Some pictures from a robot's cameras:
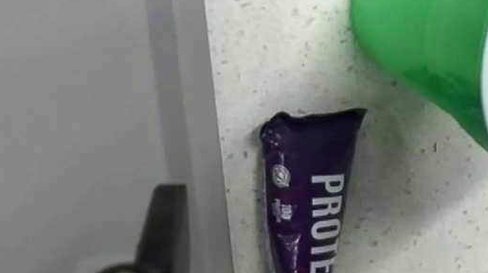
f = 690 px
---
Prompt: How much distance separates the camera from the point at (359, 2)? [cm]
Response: 27.6 cm

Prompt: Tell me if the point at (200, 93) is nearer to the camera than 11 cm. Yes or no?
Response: No

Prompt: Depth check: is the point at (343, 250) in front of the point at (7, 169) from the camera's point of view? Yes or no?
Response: No

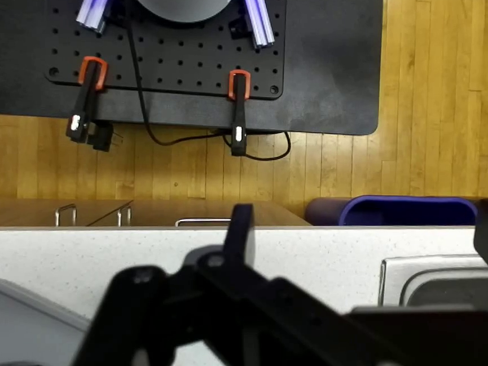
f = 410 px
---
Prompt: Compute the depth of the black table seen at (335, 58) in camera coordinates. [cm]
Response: 58.2 cm

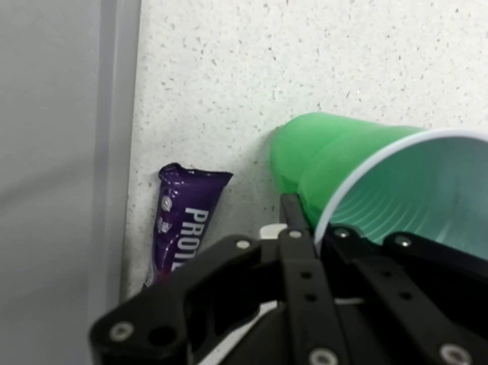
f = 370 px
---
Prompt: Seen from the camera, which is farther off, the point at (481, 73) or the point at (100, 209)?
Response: The point at (481, 73)

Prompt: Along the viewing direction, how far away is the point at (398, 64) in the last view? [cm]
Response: 26.6 cm

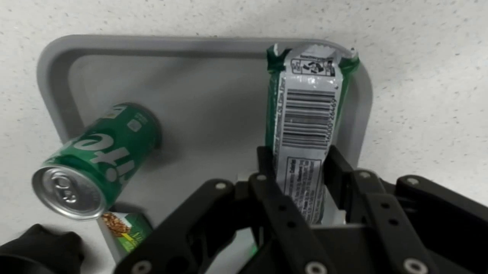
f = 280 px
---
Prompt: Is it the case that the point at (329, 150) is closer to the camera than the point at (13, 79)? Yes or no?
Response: Yes

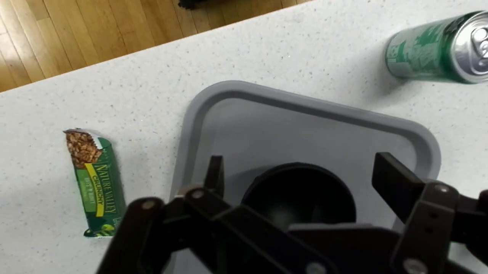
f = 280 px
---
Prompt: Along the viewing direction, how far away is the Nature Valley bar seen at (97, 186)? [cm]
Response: 30.9 cm

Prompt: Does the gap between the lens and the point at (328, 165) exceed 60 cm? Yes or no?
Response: No

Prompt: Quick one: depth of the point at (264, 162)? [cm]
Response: 33.4 cm

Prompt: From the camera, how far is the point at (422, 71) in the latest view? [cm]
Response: 25.6 cm

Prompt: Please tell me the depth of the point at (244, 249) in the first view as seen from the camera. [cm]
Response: 30.7 cm

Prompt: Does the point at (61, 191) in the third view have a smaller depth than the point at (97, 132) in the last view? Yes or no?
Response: Yes

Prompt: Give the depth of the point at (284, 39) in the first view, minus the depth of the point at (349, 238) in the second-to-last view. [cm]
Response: 19.5 cm

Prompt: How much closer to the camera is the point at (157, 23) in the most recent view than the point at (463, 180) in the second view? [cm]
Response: 42.7 cm

